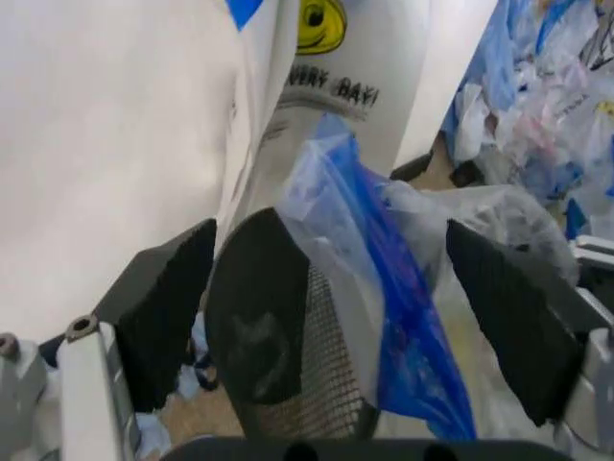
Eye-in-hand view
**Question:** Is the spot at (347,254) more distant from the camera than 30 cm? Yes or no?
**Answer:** No.

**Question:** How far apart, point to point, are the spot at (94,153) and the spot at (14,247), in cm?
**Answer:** 12.1 cm.

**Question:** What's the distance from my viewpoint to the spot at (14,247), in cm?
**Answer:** 34.4 cm.

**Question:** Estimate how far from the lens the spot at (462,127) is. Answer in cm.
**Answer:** 84.5 cm.

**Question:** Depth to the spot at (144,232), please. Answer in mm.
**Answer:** 438 mm.

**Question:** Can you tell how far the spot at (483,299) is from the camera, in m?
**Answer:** 0.105 m.

